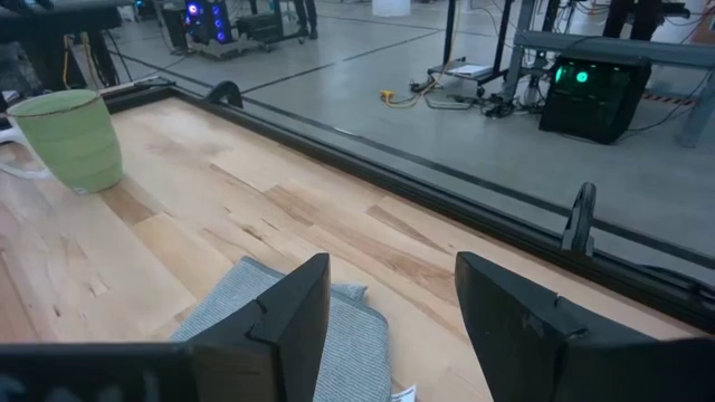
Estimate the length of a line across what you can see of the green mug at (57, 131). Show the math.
True size ≈ 10.5 cm
Edge pixels: (54, 93), (62, 182)
Size in pixels = √((62 - 54)² + (182 - 93)²) = 89 px
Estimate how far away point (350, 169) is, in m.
0.457
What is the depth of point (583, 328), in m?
0.060
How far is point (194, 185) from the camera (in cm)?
44.4
